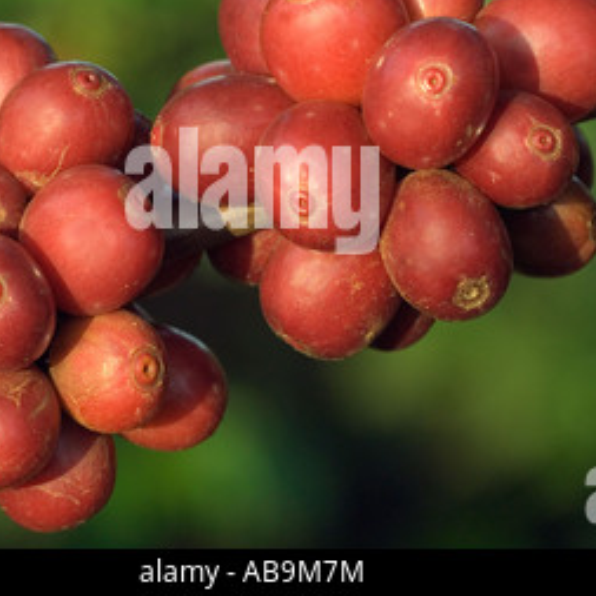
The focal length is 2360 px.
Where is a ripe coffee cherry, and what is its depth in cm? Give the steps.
Location: (429, 93)
Endpoints: (396, 161), (465, 22)
Span in the image = √((465 - 396)² + (161 - 22)²) = 155 px
Actual span ≈ 1.4 cm
Depth = focal length × actual span / span in the image = 2360 × 1.4 / 155 = 21.3 cm
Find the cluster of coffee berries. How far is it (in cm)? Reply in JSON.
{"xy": [3, 279], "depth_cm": 21.3}
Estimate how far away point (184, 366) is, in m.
0.234
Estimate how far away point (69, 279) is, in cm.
21.8
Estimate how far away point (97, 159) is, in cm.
22.6
